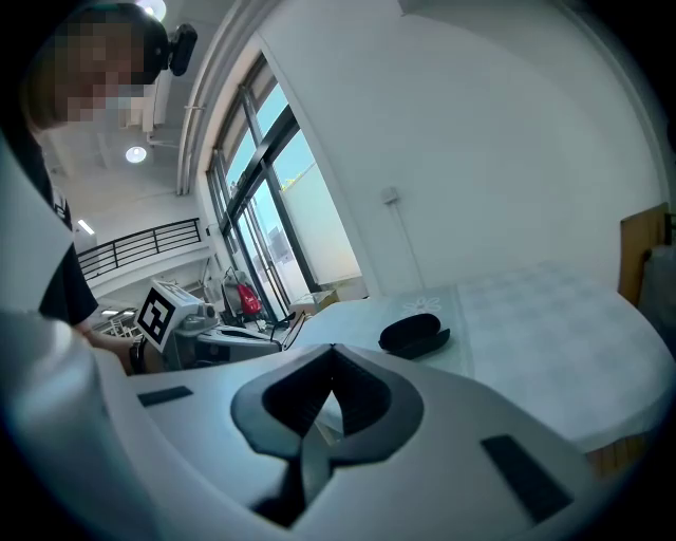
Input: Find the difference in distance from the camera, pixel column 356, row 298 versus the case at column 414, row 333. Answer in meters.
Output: About 1.33 meters
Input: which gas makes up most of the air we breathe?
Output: nitrogen
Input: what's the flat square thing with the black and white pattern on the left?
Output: a visual marker tag
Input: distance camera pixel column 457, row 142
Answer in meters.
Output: About 0.54 meters
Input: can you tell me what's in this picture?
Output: a gripper points toward a table with a pale cloth and an open black case on it, with a person in dark clothes on the left and tall windows behind.
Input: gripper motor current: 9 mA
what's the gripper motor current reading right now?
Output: the gripper motor current is 9 mA.
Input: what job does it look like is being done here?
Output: handling a small case, it seems
